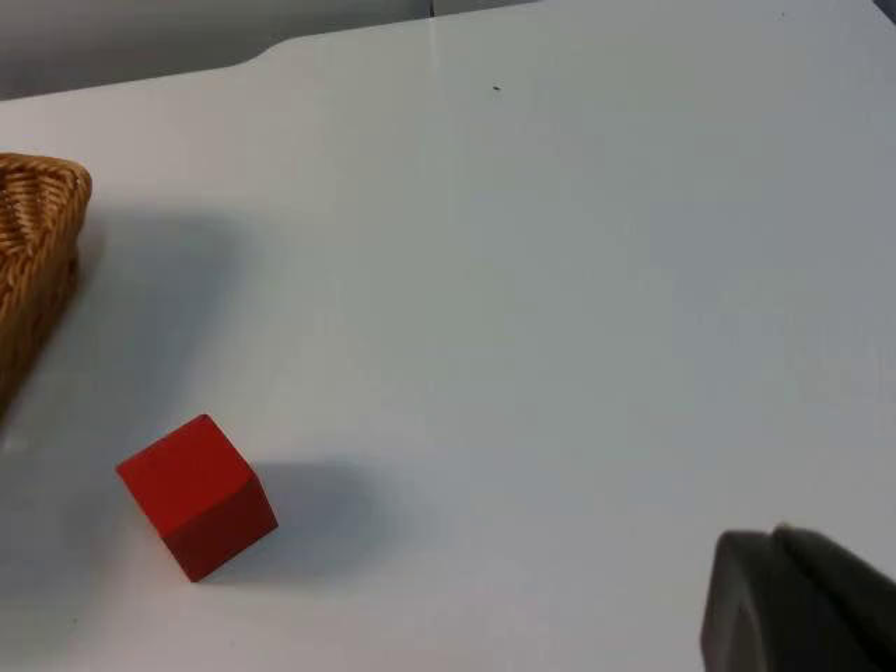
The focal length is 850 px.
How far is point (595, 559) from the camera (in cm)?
41.9
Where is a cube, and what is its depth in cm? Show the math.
Location: (198, 493)
Edges: (161, 438), (239, 551)
Size in pixels = sqrt((239 - 161)^2 + (551 - 438)^2) = 137 px
Actual size ≈ 6.9 cm
Distance = focal length * actual size / size in pixels = 850 * 6.9 / 137 = 42.8 cm
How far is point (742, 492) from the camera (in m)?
0.44
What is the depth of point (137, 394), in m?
0.50
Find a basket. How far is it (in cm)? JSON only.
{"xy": [35, 238], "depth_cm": 54.0}
